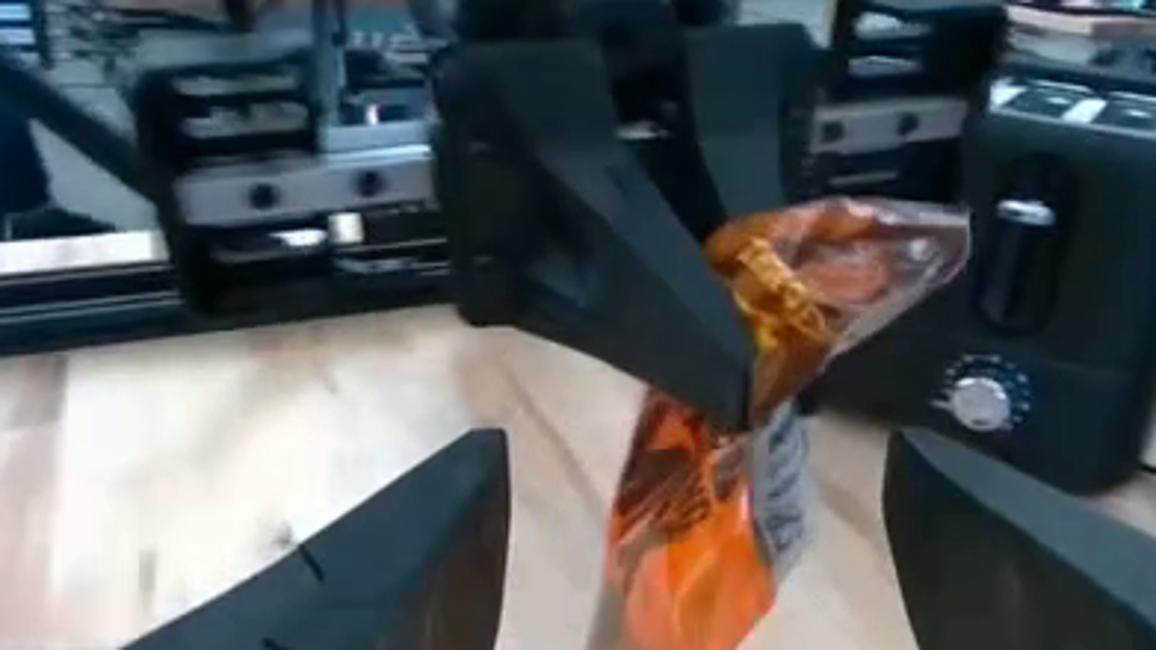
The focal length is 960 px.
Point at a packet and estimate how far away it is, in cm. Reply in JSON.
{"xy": [716, 483], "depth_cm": 15.4}
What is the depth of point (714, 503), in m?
0.15
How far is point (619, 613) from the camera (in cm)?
16.2
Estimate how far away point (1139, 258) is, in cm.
40.7
